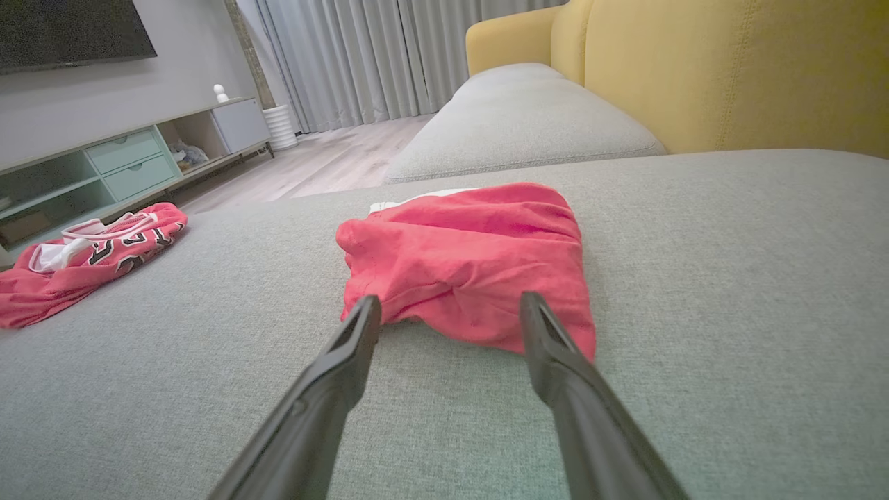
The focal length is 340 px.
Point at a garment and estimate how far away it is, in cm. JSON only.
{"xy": [449, 254], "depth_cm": 18.6}
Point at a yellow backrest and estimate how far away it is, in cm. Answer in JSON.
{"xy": [736, 73], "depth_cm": 47.5}
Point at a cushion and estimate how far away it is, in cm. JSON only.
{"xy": [736, 237], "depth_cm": 24.3}
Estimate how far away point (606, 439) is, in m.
0.061
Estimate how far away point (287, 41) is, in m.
3.439
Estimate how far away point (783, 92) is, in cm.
45.7
